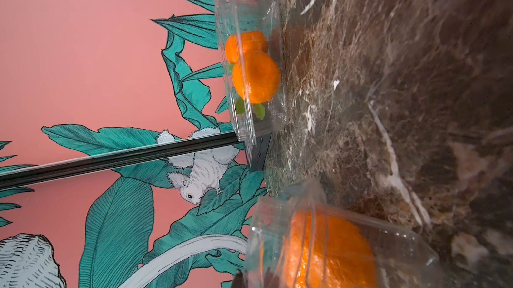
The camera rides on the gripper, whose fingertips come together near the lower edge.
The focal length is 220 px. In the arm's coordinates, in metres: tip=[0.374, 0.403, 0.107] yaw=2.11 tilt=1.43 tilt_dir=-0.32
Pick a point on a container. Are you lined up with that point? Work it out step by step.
Container: pixel (400, 260)
Spot straight below the gripper: (444, 240)
Error right in the picture ≈ 0.007 m (measured parallel to the ground, though from here the point appears left of the landing spot)
Error up in the picture ≈ -0.032 m
Picture right, in the arm's axes = (cos(yaw), sin(yaw)) = (cos(2.11), sin(2.11)) = (-0.513, 0.858)
Picture up, in the arm's axes = (-sin(yaw), cos(yaw)) = (-0.858, -0.513)
Move = error right × picture right + error up × picture up = 0.007 × (-0.513, 0.858) + (-0.032) × (-0.858, -0.513) = (0.024, 0.022) m
Target = tip + move = (0.374, 0.403) + (0.024, 0.022) = (0.398, 0.425) m
Length of the move = √(0.024² + 0.022²) = 0.033 m
Lined up (within 0.02 m)? 0.033 ≥ 0.02, so no
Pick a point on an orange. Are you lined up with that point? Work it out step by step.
Orange: pixel (252, 38)
Spot straight below the gripper: (444, 240)
Error right in the picture ≈ -0.253 m
Error up in the picture ≈ -0.096 m (measured parallel to the ground, though from here the point appears above the landing spot)
Picture right, in the arm's axes = (cos(yaw), sin(yaw)) = (cos(2.11), sin(2.11)) = (-0.513, 0.858)
Picture up, in the arm's axes = (-sin(yaw), cos(yaw)) = (-0.858, -0.513)
Move = error right × picture right + error up × picture up = -0.253 × (-0.513, 0.858) + (-0.096) × (-0.858, -0.513) = (0.212, -0.168) m
Target = tip + move = (0.374, 0.403) + (0.212, -0.168) = (0.586, 0.235) m
Length of the move = √(0.212² + (-0.168)²) = 0.270 m
Lined up (within 0.02 m)? 0.270 ≥ 0.02, so no
